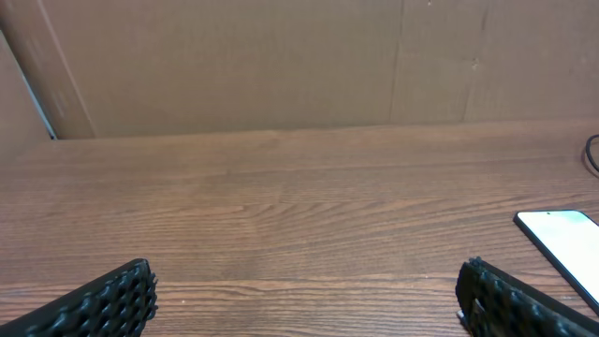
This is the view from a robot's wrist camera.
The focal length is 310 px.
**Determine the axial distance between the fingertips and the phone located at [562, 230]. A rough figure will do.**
7 in.

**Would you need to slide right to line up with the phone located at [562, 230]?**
Yep.

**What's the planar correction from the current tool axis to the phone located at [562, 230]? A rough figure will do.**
11 in to the right / 5 in down.

